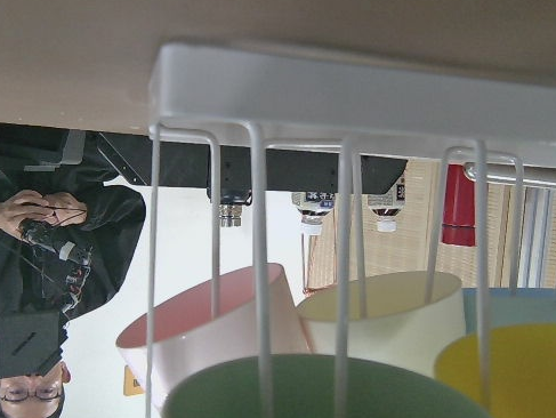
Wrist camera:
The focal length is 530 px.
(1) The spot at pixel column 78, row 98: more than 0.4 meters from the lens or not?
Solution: No
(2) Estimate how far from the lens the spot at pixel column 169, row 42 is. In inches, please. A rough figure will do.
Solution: 4 inches
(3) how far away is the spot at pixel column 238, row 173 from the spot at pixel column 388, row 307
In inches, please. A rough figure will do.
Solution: 13 inches
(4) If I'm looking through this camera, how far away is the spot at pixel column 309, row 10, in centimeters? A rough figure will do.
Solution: 8 centimeters
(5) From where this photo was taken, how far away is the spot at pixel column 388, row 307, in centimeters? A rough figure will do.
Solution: 23 centimeters
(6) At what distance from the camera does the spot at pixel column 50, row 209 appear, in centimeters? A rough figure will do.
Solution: 131 centimeters
